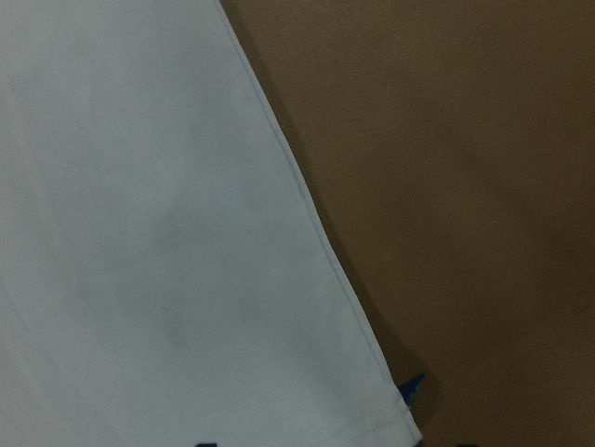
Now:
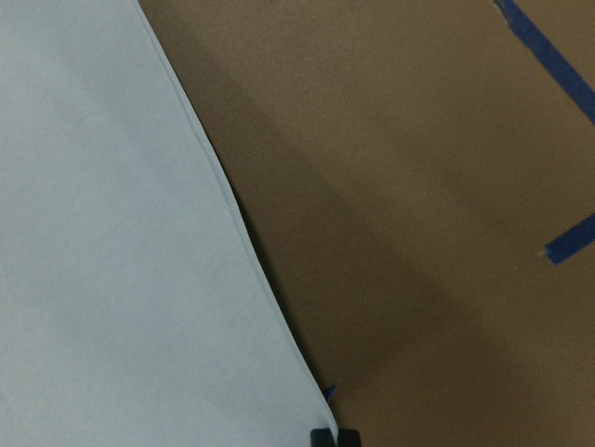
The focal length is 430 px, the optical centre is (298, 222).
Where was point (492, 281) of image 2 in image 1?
out of view
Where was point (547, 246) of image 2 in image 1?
out of view
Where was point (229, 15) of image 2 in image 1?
out of view
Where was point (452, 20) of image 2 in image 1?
out of view
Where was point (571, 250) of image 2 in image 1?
out of view
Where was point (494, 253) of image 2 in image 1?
out of view
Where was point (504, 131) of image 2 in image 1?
out of view
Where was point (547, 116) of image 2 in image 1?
out of view
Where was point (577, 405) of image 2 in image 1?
out of view
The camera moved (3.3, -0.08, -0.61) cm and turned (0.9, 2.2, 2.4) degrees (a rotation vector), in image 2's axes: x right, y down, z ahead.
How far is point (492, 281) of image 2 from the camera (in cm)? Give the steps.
Same point in image 1: out of view, so can't triangulate
Depth by eye ≈ 20.5 cm
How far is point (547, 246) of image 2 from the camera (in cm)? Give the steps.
Same point in image 1: out of view, so can't triangulate
Depth by eye ≈ 20.2 cm
